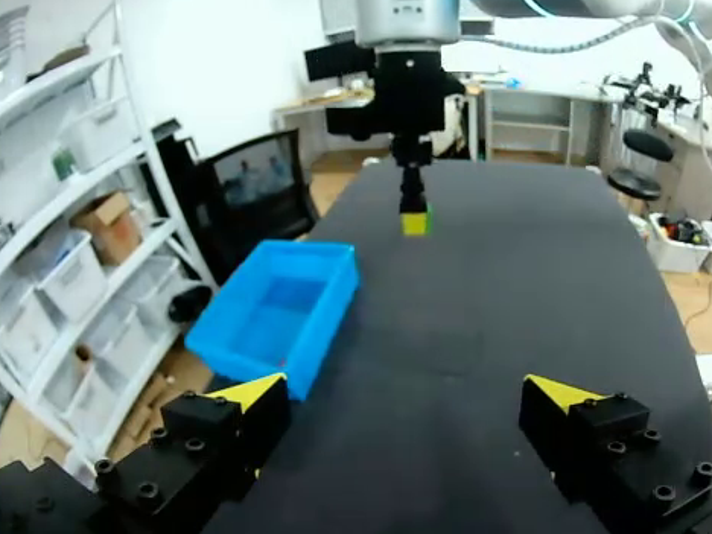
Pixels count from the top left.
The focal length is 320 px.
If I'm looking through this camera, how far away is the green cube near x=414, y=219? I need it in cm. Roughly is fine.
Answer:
29 cm.
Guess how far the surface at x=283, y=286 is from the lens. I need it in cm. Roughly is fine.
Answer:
Somewhere near 54 cm.
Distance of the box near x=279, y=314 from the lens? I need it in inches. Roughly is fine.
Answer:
19 in.
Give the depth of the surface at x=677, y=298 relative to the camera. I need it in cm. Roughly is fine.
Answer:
Depth: 110 cm.
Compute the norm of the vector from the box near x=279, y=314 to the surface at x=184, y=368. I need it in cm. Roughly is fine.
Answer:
The distance is about 126 cm.
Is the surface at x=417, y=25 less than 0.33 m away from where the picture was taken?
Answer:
yes
